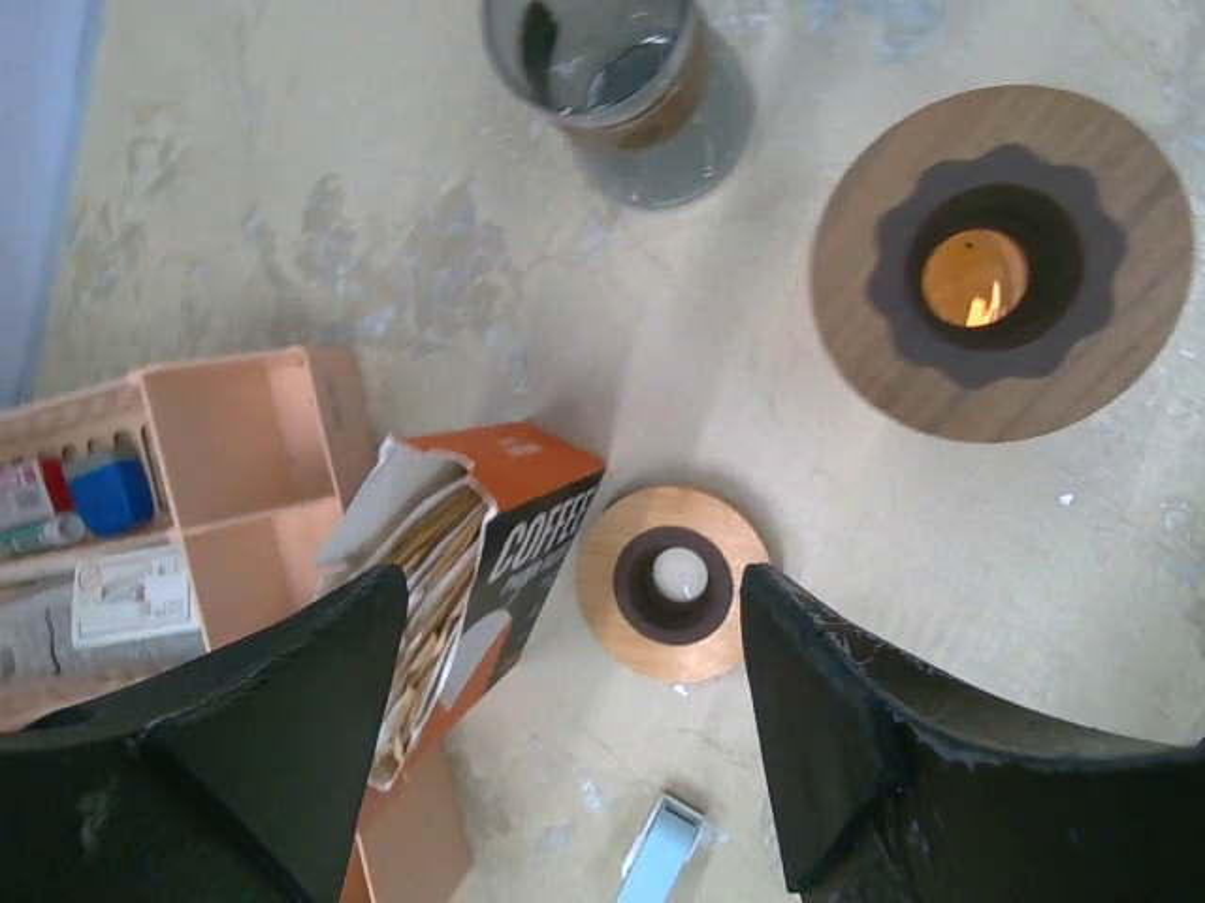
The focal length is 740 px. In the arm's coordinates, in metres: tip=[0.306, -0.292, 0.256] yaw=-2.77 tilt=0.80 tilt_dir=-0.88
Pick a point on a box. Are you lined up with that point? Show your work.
Box: at (445, 497)
Going straight down, the gripper lands at: (731, 468)
Offset right in the image: about -0.112 m
Offset up in the image: about -0.008 m
Image right, in the arm's axes = (cos(yaw), sin(yaw)) = (cos(-2.77), sin(-2.77)) = (-0.932, -0.363)
Image up, in the arm's axes = (-sin(yaw), cos(yaw)) = (0.363, -0.932)
Move = offset right * image right + offset up * image up = -0.112 * (-0.932, -0.363) + (-0.008) * (0.363, -0.932) = (0.101, 0.048) m
New position = tip + move = (0.306, -0.292) + (0.101, 0.048) = (0.407, -0.244) m
Distance to move = sqrt(0.101^2 + 0.048^2) = 0.112 m
Lined up (within 0.02 m)? 0.112 >= 0.02, so no
